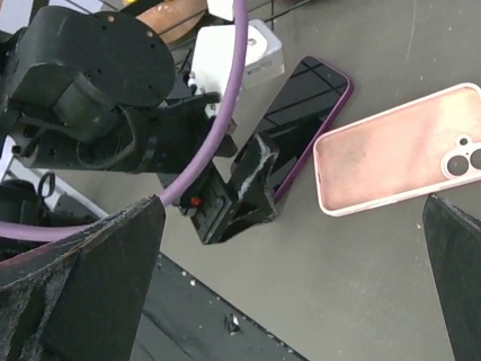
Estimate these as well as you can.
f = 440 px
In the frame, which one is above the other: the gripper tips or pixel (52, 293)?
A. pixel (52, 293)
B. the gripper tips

B

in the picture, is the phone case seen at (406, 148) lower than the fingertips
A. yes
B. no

B

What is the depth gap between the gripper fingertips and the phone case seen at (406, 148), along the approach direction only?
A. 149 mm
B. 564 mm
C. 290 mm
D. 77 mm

A

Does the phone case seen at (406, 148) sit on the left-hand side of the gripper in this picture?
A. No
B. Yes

A

